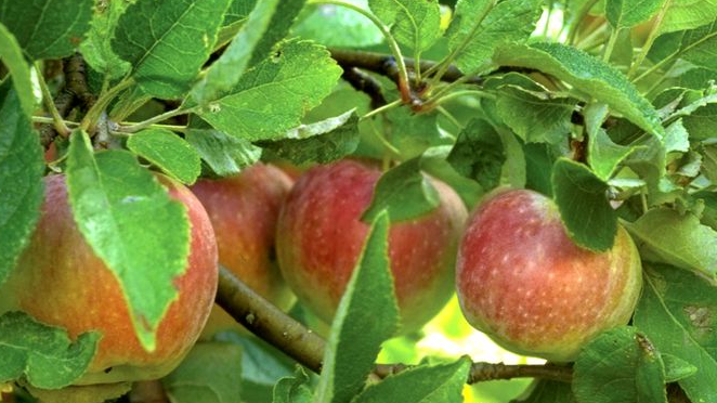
If I drew a straight line from the partially hidden apple @ (103, 301) to pixel (1, 100), how long would it be, in cm? -> Approximately 10.4 cm.
How far away does pixel (1, 100) sit from the point where this was shot, in cm? -> Approximately 64.1 cm.
The partially hidden apple @ (103, 301) is how far from the camera, in cm? -> Approximately 72.7 cm.
Can you tell how far pixel (659, 221) is from the camera, in cm? -> Approximately 77.7 cm.
What is the true 3D distance from pixel (598, 206) to pixel (147, 143), in cm? -> Approximately 16.8 cm.
How far is pixel (598, 206) from me, looking through this camera, in cm? -> Approximately 75.8 cm.
Depth of pixel (147, 143) from the viewer, in cm? -> Approximately 69.3 cm.
